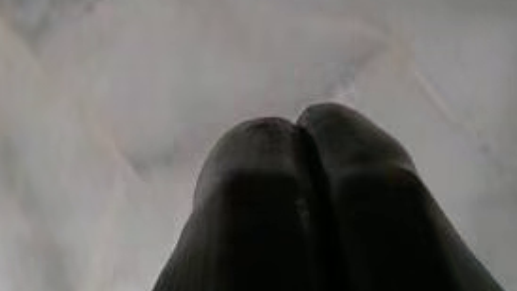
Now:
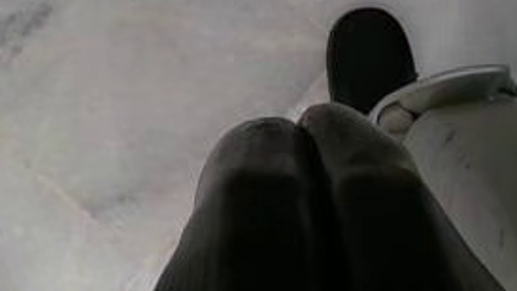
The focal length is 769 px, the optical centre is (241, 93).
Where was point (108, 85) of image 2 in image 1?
[168, 49]
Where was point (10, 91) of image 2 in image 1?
[76, 44]
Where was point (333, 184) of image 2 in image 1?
on the gripper
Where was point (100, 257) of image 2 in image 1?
[137, 213]
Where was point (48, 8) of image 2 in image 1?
out of view
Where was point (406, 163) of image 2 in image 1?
on the gripper
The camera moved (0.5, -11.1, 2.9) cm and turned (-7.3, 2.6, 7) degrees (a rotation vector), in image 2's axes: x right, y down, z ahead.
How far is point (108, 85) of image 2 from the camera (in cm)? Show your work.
In image 1: (168, 49)
Lens distortion: small
Corrected for the turn = (168, 49) rotated by (7.3, -2.6, -7) degrees = (120, -39)
Shift in y = -39 - 85 = -124 px
Pixels from centre = -39 - 93 = -132 px
Depth = (focal length · move down - pixels from centre · move ahead) / shift = (769 · (-11.1) - (-132) · 2.9) / (-124) = (-8535.9 - (-382.8)) / (-124) = -8153.1 / (-124) = 65.8 cm
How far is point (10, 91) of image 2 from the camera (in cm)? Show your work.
In image 1: (76, 44)
Lens distortion: small
Corrected for the turn = (76, 44) rotated by (7.3, -2.6, -7) degrees = (25, -33)
Shift in y = -33 - 91 = -124 px
Pixels from centre = -33 - 93 = -126 px
Depth = (focal length · move down - pixels from centre · move ahead) / shift = (769 · (-11.1) - (-126) · 2.9) / (-124) = (-8535.9 - (-365.4)) / (-124) = -8170.5 / (-124) = 65.9 cm
